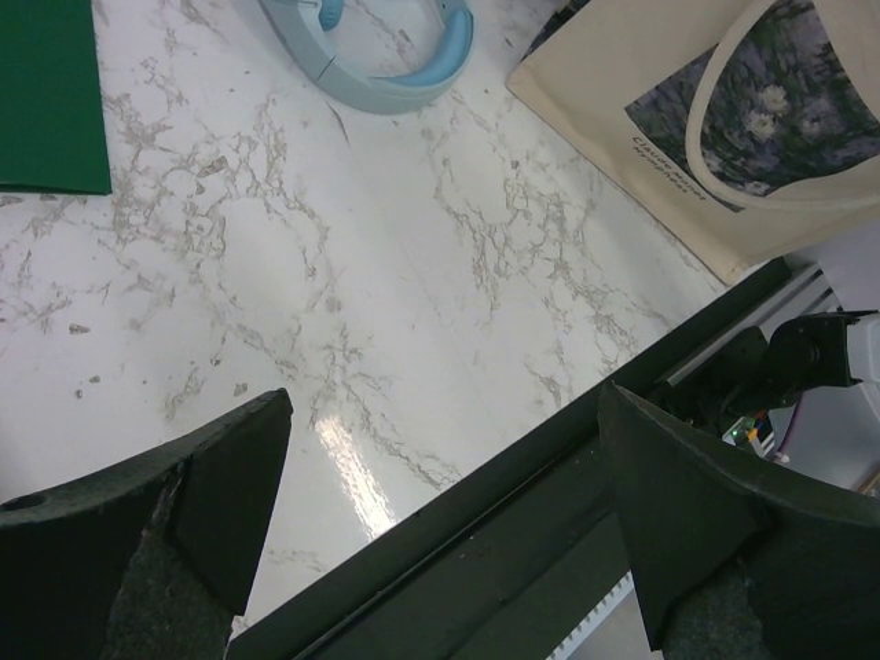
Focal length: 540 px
From the viewpoint of this photo, the green folder is 34.3 cm away.
Compared with the fingertips, the green folder sits off to the side by 25.2 cm left.
